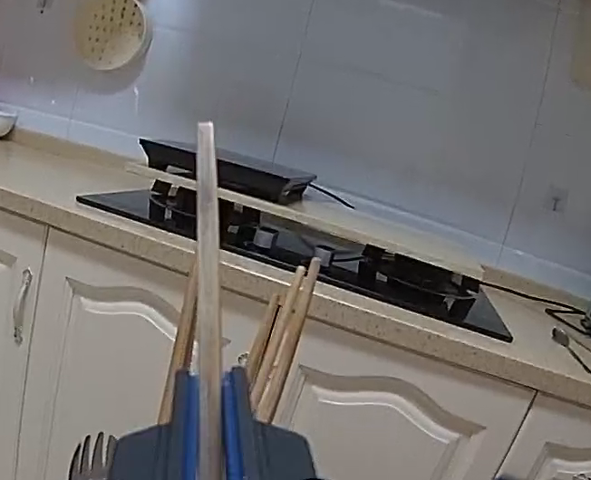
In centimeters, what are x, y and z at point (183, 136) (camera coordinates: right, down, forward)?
(-28.6, -27.0, 141.0)

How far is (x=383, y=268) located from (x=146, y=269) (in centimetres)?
45.1

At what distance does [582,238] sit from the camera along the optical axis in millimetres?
1250

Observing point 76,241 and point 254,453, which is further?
point 76,241

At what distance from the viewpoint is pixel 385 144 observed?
1319mm

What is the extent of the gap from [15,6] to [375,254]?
4.278 feet

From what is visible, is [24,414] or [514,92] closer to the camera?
[24,414]

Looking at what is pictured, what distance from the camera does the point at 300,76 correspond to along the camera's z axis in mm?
1335

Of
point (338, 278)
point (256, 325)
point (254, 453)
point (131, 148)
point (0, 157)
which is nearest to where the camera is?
point (254, 453)

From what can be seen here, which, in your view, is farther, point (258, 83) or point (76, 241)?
point (258, 83)

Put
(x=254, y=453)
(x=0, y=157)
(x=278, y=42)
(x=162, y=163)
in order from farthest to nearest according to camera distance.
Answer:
(x=278, y=42)
(x=0, y=157)
(x=162, y=163)
(x=254, y=453)

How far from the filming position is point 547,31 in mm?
1203

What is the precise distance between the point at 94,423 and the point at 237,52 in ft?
3.102

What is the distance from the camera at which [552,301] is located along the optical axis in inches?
48.96

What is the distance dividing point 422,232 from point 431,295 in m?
0.376

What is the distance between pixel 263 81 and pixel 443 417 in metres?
0.918

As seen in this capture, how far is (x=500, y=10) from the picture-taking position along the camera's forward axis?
122.2 centimetres

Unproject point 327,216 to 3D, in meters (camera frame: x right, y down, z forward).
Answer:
(0.059, -0.042, 1.014)

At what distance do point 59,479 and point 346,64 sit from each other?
3.685 ft

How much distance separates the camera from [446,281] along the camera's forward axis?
3.478 ft

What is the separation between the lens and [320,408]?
0.812m

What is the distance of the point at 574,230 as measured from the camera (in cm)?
125.3

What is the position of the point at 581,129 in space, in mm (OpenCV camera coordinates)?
(706, -266, 1219)
